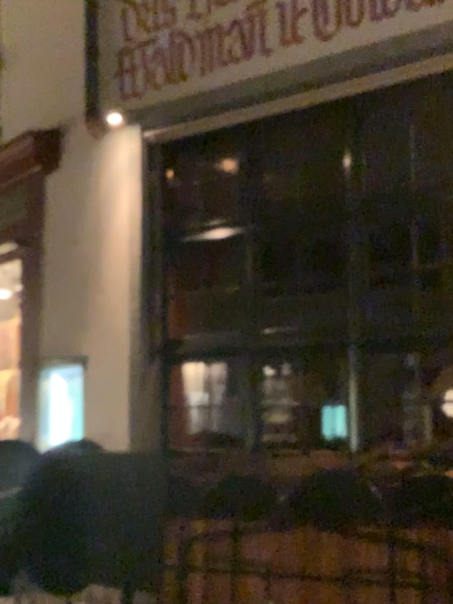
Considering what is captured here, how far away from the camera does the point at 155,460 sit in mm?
4882

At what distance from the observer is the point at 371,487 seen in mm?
4163

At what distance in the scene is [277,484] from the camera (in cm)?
464

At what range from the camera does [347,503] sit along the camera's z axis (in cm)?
414

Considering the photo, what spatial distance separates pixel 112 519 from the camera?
4.97 metres

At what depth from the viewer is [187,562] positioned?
177 inches
